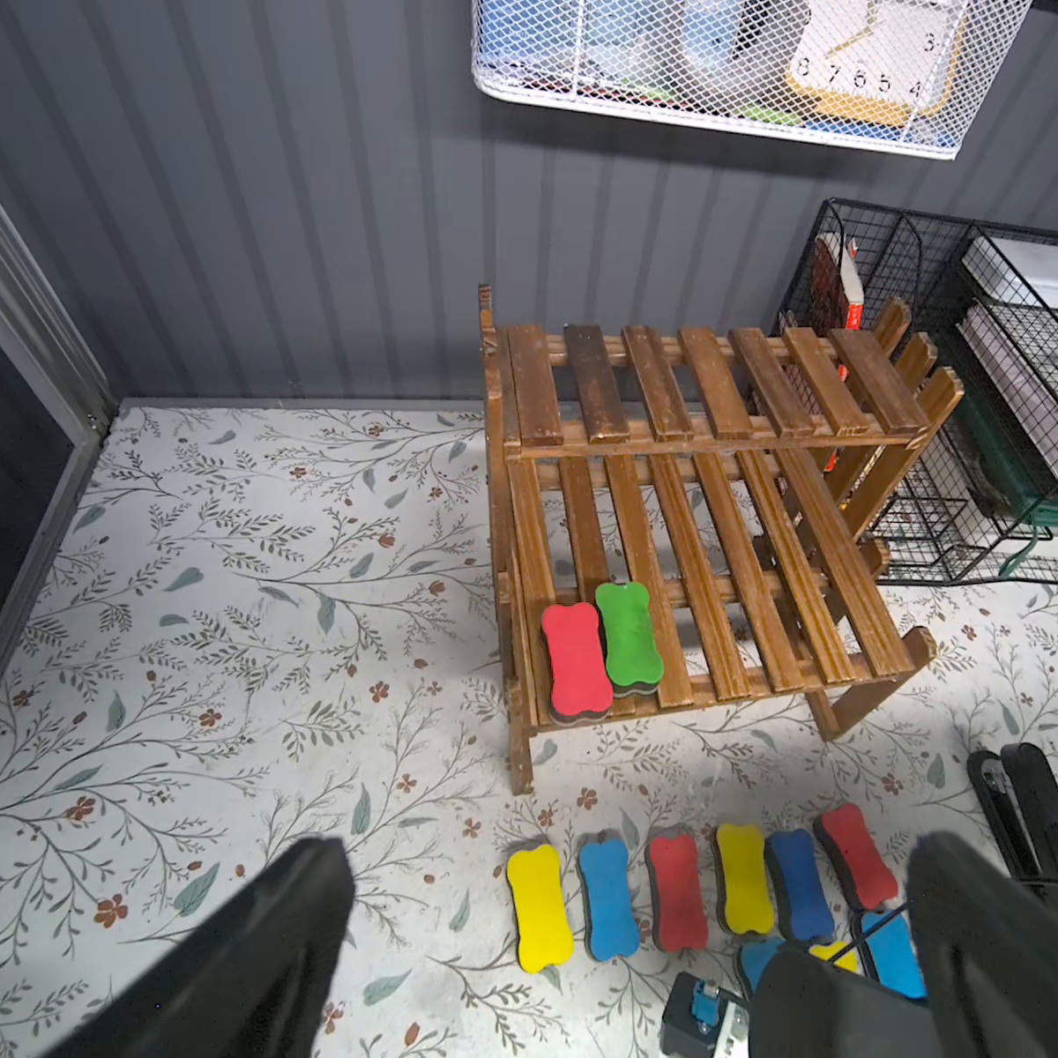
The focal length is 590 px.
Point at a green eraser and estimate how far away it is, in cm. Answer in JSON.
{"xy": [628, 634], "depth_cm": 38.9}
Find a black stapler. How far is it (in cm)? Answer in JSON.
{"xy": [1039, 844], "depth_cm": 48.6}
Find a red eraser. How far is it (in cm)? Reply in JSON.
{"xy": [576, 657], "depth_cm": 37.2}
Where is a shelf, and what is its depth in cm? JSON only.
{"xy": [716, 514], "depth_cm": 48.5}
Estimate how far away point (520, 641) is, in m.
0.40
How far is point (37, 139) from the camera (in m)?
0.49
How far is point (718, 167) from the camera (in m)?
0.59
